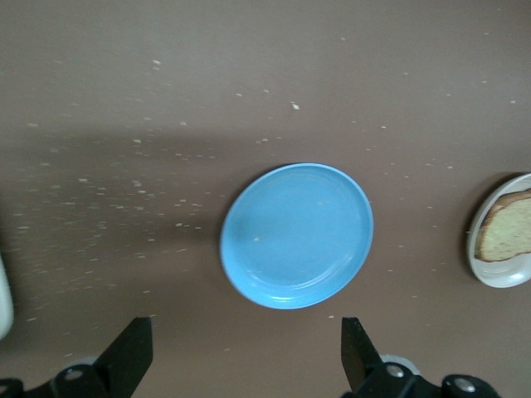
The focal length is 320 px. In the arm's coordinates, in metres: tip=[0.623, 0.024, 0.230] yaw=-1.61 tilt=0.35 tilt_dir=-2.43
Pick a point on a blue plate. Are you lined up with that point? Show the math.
Blue plate: at (297, 230)
Spot straight below the gripper: (211, 191)
Gap right in the image ≈ 0.105 m
Gap up in the image ≈ -0.061 m
Image right, in the arm's axes = (cos(yaw), sin(yaw)) = (cos(-1.61), sin(-1.61)) = (-0.039, -0.999)
Image up, in the arm's axes = (-sin(yaw), cos(yaw)) = (0.999, -0.039)
Move = gap right × image right + gap up × image up = 0.105 × (-0.039, -0.999) + (-0.061) × (0.999, -0.039) = (-0.065, -0.103) m
Goal = tip + move = (0.623, 0.024) + (-0.065, -0.103) = (0.558, -0.079) m
Length of the move = √((-0.065)² + (-0.103)²) = 0.122 m
Lined up (within 0.02 m)? 0.122 ≥ 0.02, so no
